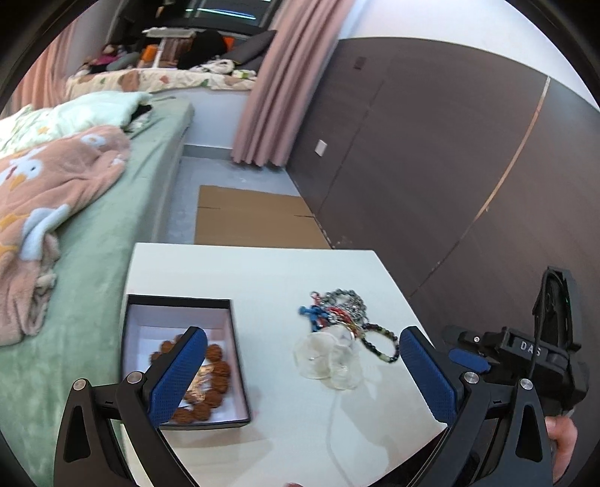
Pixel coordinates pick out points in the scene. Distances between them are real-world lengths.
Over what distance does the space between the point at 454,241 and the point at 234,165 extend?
149.8 centimetres

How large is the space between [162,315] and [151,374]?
0.15 m

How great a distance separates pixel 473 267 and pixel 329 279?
1.637 ft

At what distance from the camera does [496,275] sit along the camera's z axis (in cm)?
47.7

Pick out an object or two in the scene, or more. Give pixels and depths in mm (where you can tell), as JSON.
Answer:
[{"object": "brown wooden bead bracelet", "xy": [218, 368]}, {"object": "clear plastic pouch", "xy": [327, 361]}, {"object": "white rectangular worktop", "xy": [262, 269], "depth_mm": 332}, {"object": "green bed", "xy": [102, 232]}]

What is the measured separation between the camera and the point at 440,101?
1.906ft

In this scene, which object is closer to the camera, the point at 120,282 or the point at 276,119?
the point at 120,282

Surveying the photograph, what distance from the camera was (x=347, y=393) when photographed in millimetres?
237

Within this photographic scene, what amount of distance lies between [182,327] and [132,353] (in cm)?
6.6

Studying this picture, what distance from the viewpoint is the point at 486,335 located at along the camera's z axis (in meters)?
0.14

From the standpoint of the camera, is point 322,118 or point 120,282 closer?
point 120,282

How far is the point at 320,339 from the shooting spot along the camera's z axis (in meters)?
0.26

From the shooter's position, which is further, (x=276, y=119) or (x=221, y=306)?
(x=276, y=119)

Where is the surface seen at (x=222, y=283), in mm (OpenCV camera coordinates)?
(-103, 30, 289)

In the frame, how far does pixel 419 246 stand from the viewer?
733 mm

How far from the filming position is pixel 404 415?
0.23 meters

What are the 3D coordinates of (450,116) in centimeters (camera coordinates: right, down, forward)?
(51.6, -50.2, 56.1)

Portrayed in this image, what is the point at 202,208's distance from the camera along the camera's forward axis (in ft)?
3.55
